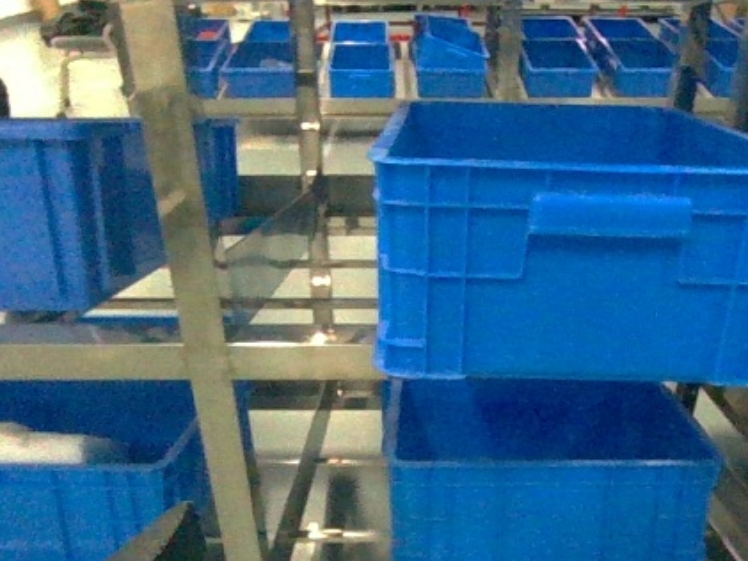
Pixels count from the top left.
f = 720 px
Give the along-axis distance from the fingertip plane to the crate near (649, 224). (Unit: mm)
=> 364 millimetres.
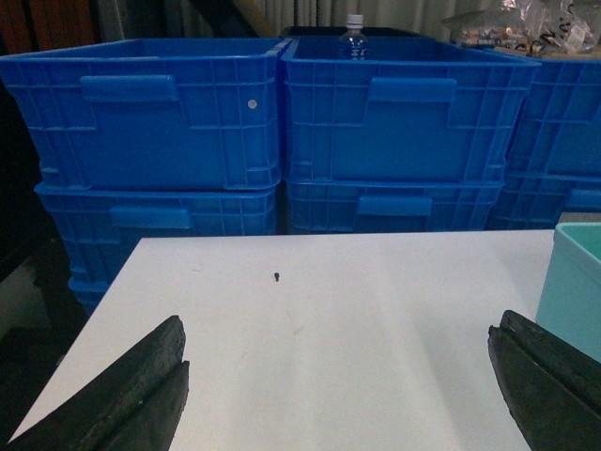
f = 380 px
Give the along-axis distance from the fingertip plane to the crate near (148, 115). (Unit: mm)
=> 374 millimetres.
